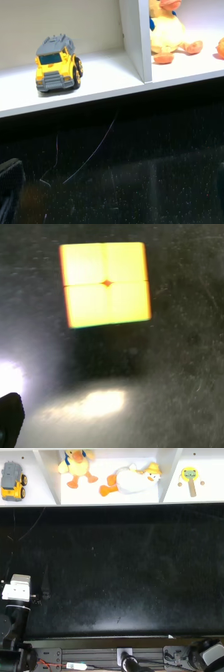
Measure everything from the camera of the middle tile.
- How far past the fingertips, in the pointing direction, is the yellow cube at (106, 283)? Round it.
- 6 centimetres
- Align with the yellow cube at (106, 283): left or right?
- left
